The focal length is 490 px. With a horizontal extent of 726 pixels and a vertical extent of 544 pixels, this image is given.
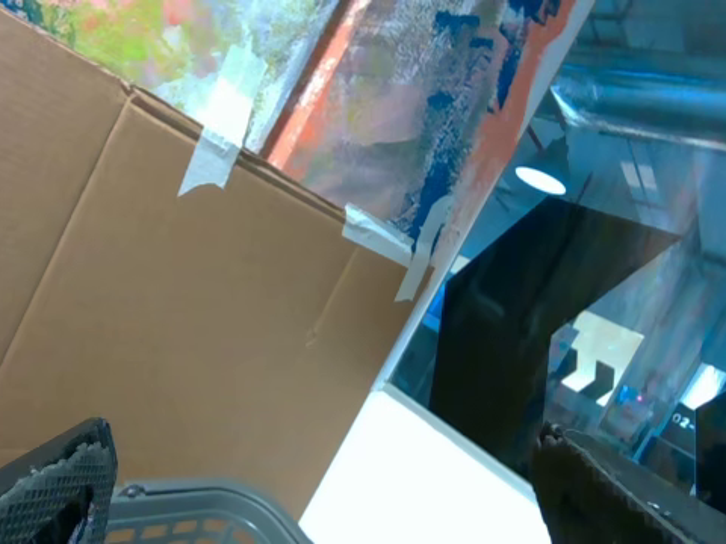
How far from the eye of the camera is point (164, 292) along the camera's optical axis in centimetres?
52.2

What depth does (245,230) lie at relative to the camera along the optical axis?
56.9 centimetres

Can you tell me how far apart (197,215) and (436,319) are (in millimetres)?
511

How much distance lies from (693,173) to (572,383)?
0.345m

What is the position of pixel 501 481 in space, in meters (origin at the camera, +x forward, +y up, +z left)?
(0.771, -0.322, -0.210)

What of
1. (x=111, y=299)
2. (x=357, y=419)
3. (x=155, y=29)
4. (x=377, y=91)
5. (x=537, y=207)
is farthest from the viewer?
(x=357, y=419)

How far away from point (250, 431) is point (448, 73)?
59.5cm

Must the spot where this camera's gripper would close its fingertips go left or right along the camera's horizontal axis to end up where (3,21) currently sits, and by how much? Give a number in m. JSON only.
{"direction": "left", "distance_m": 0.258}

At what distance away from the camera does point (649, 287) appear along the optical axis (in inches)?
28.51

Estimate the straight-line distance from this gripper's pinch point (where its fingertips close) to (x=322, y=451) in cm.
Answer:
82.2

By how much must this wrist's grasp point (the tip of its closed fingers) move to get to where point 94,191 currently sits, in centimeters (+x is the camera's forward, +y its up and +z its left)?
(33.6, 10.8, 23.8)

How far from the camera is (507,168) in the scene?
89.9 centimetres

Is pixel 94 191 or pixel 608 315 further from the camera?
pixel 608 315

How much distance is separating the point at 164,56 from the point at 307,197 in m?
0.239

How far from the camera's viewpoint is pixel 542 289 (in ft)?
2.651

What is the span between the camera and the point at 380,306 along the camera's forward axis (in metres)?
0.817

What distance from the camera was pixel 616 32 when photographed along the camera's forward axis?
2.838 ft

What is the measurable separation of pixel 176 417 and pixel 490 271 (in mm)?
556

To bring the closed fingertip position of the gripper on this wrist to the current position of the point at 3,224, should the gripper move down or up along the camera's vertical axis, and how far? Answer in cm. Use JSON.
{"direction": "up", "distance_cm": 7.4}

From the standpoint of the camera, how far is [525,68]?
0.849 m

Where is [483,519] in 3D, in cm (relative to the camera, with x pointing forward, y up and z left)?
(77.2, -38.2, -18.4)

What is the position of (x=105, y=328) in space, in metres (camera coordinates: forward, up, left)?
(0.488, -0.059, 0.268)

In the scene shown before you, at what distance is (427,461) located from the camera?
2.752 feet

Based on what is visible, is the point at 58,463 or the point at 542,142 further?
the point at 542,142

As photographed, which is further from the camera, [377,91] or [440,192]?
[440,192]

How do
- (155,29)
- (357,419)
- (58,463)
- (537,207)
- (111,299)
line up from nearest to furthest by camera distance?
(58,463) < (155,29) < (111,299) < (537,207) < (357,419)

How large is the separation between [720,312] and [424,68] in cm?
50.2
